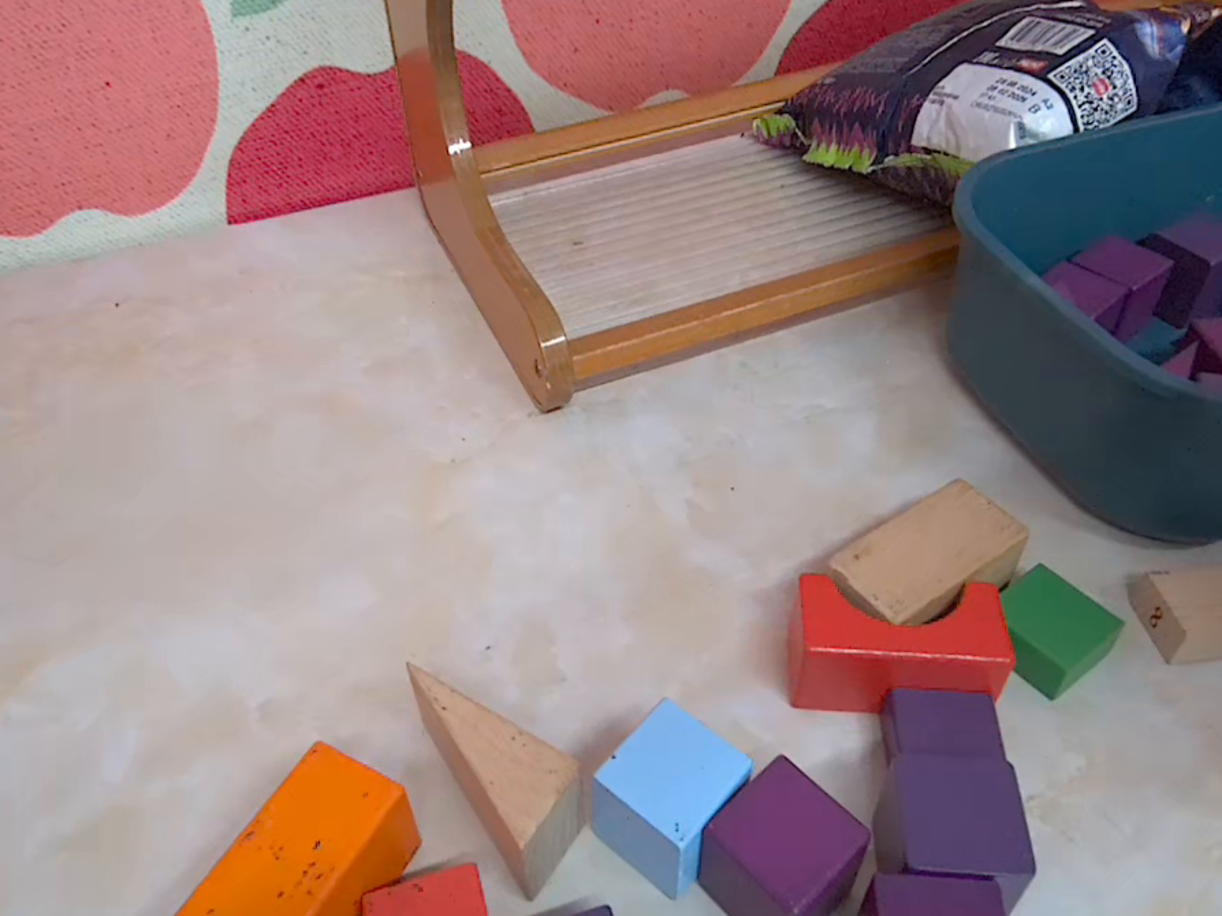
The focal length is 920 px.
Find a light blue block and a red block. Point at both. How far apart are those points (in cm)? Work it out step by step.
Light blue block: at (674, 769), depth ≈ 23.4 cm
Red block: at (857, 661), depth ≈ 25.9 cm
Difference in the image plane ≈ 5.8 cm
Depth difference = 25.9 - 23.4 = 2.5 cm
Total distance = sqrt(difference in the image plane^2 + depth difference^2) = sqrt(5.8^2 + 2.5^2) = 6.3 cm
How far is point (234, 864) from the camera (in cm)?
21.9
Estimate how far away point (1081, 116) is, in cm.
38.0
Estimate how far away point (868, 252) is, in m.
0.40
